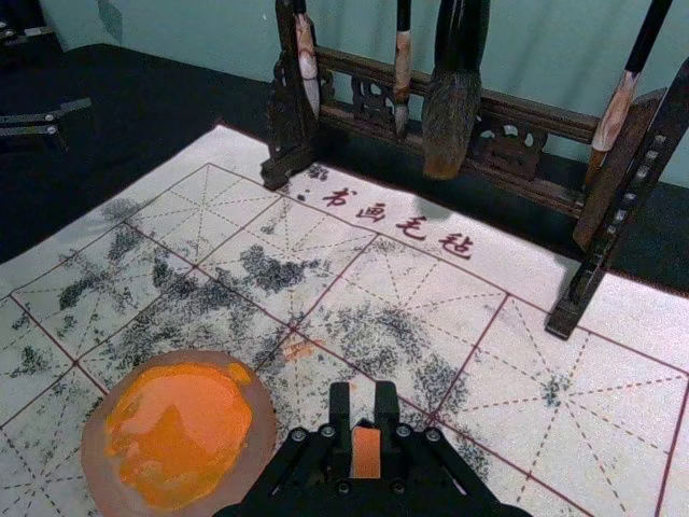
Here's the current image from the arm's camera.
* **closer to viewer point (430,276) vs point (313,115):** point (430,276)
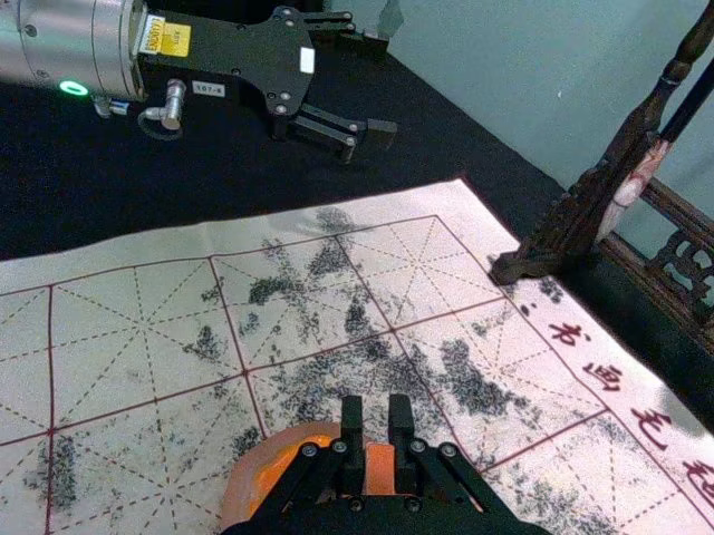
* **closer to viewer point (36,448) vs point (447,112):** point (36,448)
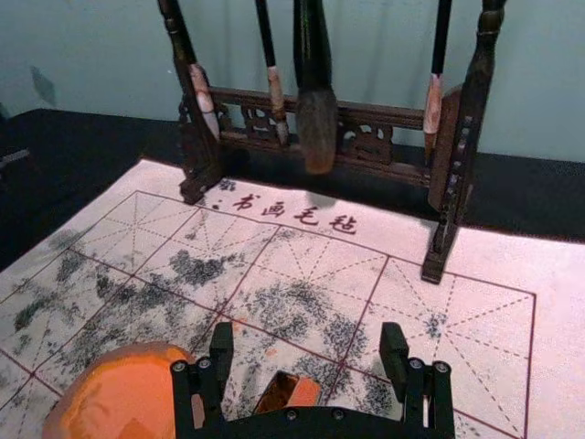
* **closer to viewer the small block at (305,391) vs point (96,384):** small block at (305,391)
